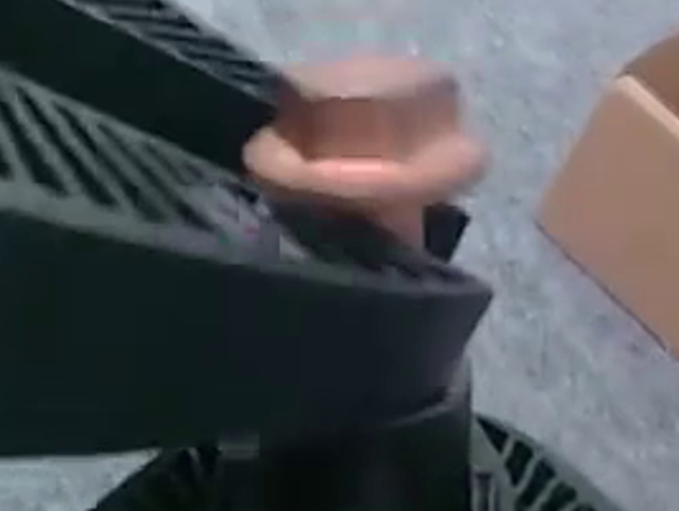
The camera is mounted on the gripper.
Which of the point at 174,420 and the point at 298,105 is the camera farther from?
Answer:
point at 298,105
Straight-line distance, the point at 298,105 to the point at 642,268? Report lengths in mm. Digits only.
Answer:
281
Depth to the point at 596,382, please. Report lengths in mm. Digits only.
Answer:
359
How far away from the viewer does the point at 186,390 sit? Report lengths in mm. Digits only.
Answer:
85
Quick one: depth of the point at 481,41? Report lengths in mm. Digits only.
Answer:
462
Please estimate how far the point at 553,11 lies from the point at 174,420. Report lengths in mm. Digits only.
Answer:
439
